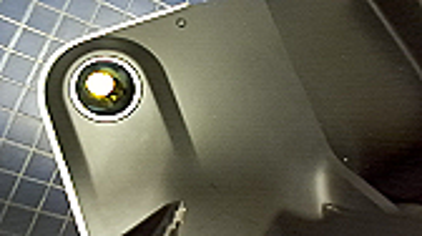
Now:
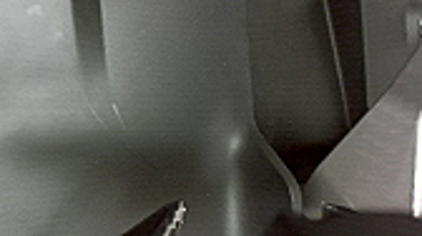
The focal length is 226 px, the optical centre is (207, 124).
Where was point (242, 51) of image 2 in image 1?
[298, 94]
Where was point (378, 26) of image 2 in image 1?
out of view
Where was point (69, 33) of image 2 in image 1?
[167, 142]
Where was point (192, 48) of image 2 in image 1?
[255, 112]
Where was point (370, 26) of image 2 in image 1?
out of view
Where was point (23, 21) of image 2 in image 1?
[140, 147]
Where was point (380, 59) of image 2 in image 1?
out of view
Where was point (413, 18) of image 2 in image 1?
out of view
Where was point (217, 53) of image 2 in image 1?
[277, 107]
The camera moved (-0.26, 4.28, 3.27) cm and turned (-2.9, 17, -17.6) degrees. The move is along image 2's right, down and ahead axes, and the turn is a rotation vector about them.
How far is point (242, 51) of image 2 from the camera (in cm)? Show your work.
Same point in image 1: (298, 94)
Lens distortion: small
Without the rotation = (298, 94) rotated by (2.9, -17, 17.6) degrees = (234, 102)
Parallax in y = 102 - 51 = 51 px
Pixels from centre = 102 - 124 = -22 px
Depth = (focal length × move down - pixels from centre × move ahead) / parallax = (226 × 4.28 - (-22) × 3.27) / 51 = (967.28 - (-71.94)) / 51 = 1039.22 / 51 = 20.4 cm
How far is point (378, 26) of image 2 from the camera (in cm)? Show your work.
Same point in image 1: out of view, so can't triangulate
Estimated depth ≈ 30.4 cm
